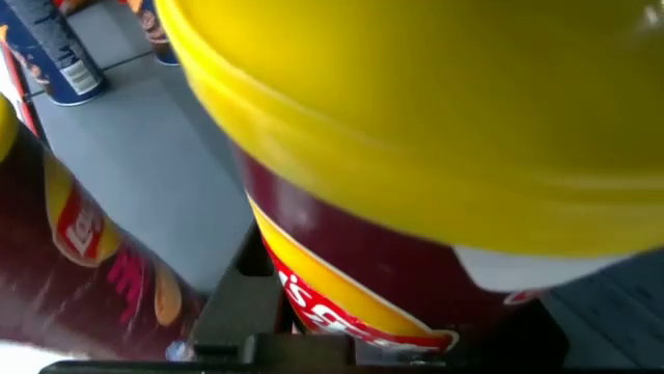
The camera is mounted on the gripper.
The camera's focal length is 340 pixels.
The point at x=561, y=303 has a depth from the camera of 10 inches.
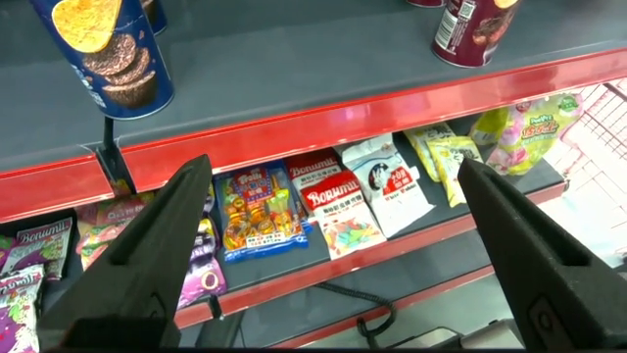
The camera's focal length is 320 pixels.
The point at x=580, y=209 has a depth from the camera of 49 inches.
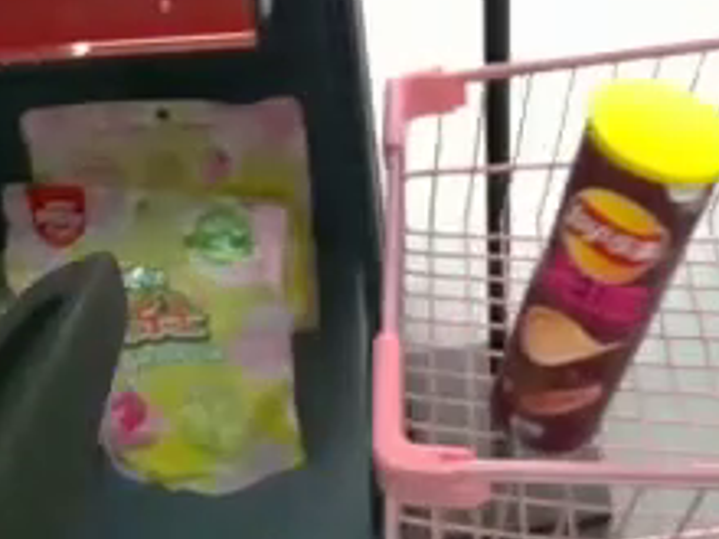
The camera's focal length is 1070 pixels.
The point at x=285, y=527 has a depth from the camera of 27 inches.
